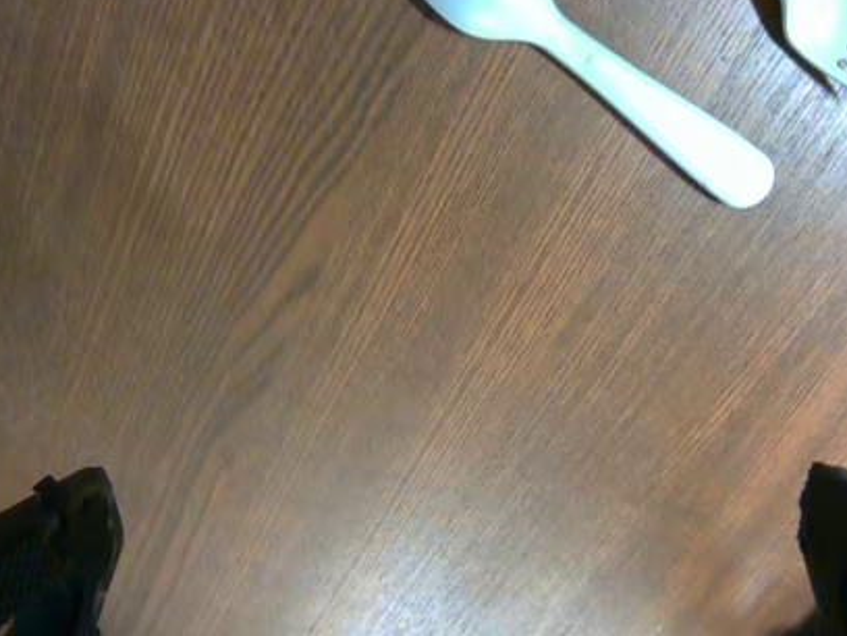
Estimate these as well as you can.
(1) Which side of the gripper, from the camera's view, would an incorrect description put the fork at (837, 32) on, right or left?
Solution: left
(2) When the gripper slides sideways to push the fork at (837, 32), which side of the gripper leads, left or right, from the camera's view?
Solution: right
